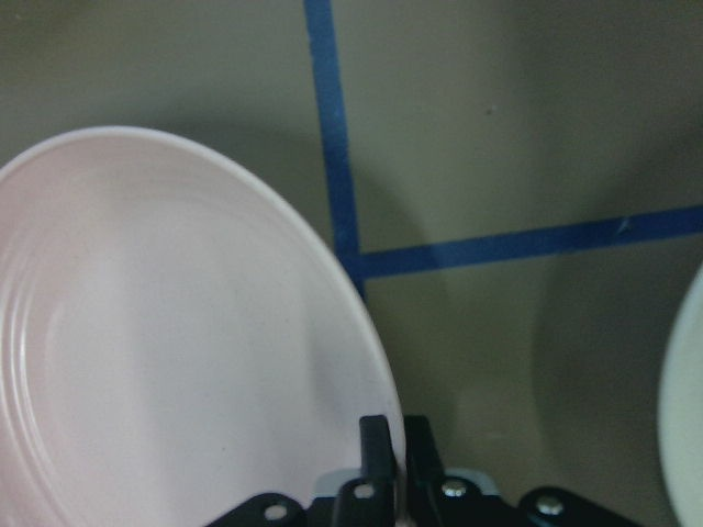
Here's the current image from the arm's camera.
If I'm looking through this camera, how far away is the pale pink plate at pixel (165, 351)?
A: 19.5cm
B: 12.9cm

A: 19.5cm

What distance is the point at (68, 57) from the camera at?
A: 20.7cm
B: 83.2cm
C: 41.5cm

A: 20.7cm

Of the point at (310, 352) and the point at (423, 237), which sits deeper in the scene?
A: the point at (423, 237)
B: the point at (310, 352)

A: the point at (423, 237)

